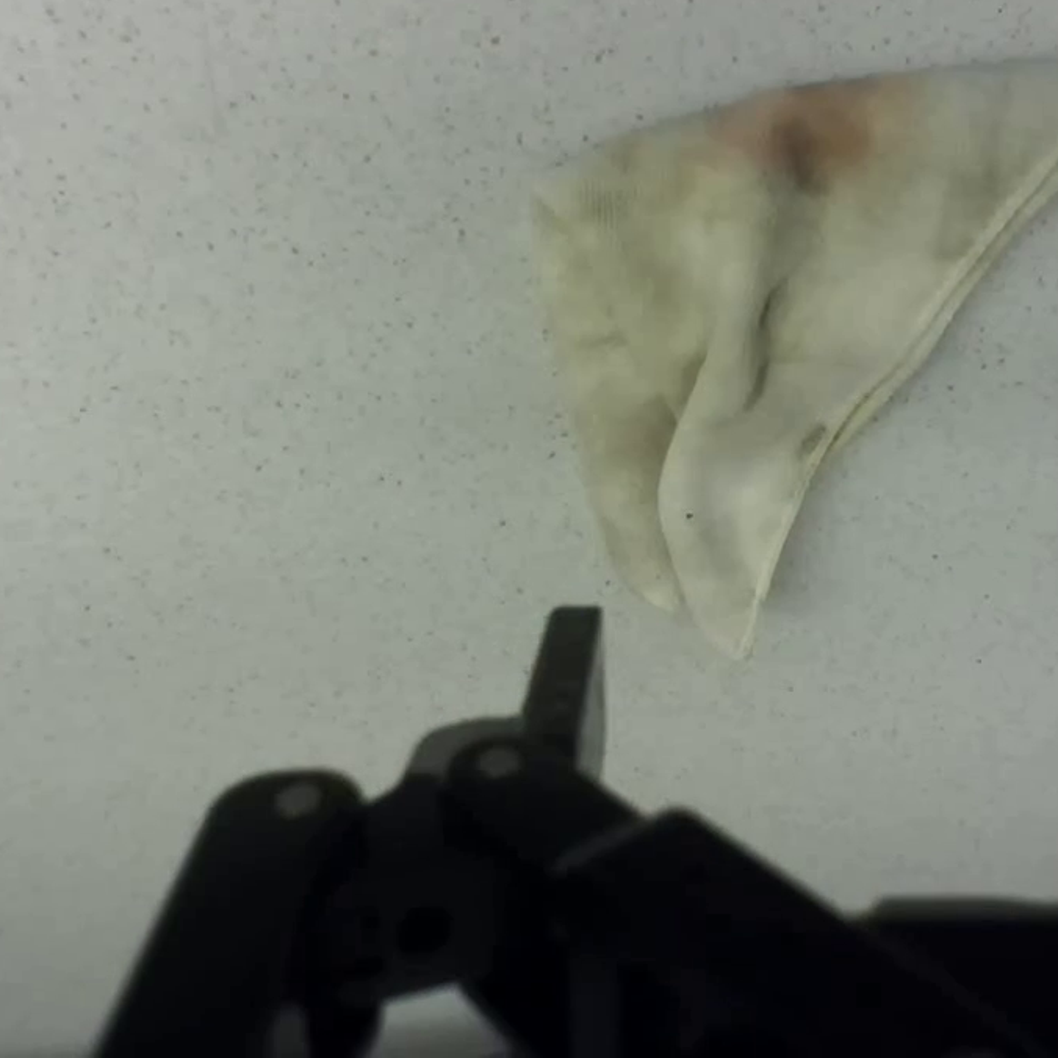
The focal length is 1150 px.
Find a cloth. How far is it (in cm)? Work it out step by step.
Pixel: (775, 233)
Edges: (617, 140), (924, 356)
Size in the image = √((924 − 617)² + (356 − 140)²) = 375 px
Actual size ≈ 13.6 cm
Distance = focal length × actual size ÷ size in the image = 1150 × 13.6 ÷ 375 = 41.7 cm
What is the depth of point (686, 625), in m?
0.492
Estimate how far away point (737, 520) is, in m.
0.450
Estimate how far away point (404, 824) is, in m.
0.114
